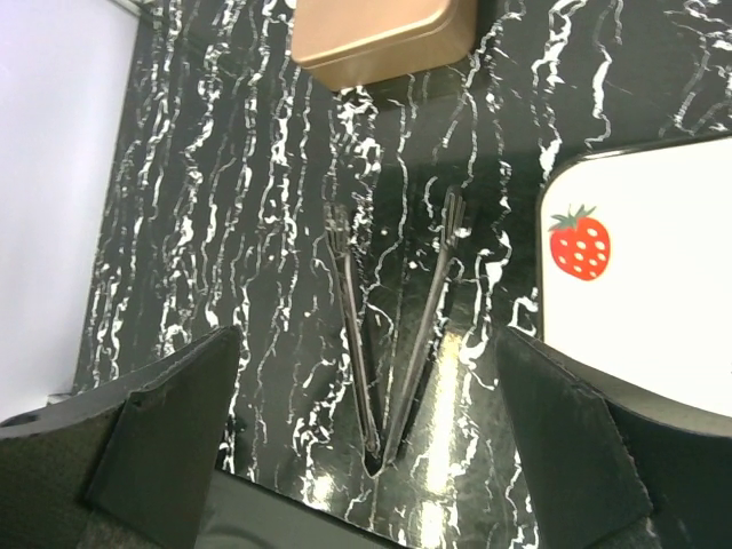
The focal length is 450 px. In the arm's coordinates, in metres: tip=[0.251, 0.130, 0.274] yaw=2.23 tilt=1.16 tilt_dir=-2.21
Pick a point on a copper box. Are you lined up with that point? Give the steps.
Copper box: at (351, 42)
Where the gripper would land if it went straight down: (536, 360)
Gap right in the picture ≈ -0.130 m
Gap up in the picture ≈ 0.304 m
Picture right, in the arm's axes = (cos(yaw), sin(yaw)) = (cos(2.23), sin(2.23)) = (-0.612, 0.790)
Picture up, in the arm's axes = (-sin(yaw), cos(yaw)) = (-0.790, -0.612)
Move = gap right × picture right + gap up × picture up = -0.130 × (-0.612, 0.790) + 0.304 × (-0.790, -0.612) = (-0.161, -0.289) m
New position = tip + move = (0.251, 0.130) + (-0.161, -0.289) = (0.090, -0.159) m
Distance to move = √((-0.161)² + (-0.289)²) = 0.331 m
Lined up (within 0.02 m)? 0.331 ≥ 0.02, so no
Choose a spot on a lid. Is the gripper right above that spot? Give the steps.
Lid: at (334, 29)
Where the gripper would land if it went straight down: (536, 360)
Gap right in the picture ≈ -0.148 m
Gap up in the picture ≈ 0.328 m
Picture right, in the arm's axes = (cos(yaw), sin(yaw)) = (cos(2.23), sin(2.23)) = (-0.612, 0.790)
Picture up, in the arm's axes = (-sin(yaw), cos(yaw)) = (-0.790, -0.612)
Move = gap right × picture right + gap up × picture up = -0.148 × (-0.612, 0.790) + 0.328 × (-0.790, -0.612) = (-0.169, -0.318) m
New position = tip + move = (0.251, 0.130) + (-0.169, -0.318) = (0.082, -0.188) m
Distance to move = √((-0.169)² + (-0.318)²) = 0.360 m
Lined up (within 0.02 m)? 0.360 ≥ 0.02, so no
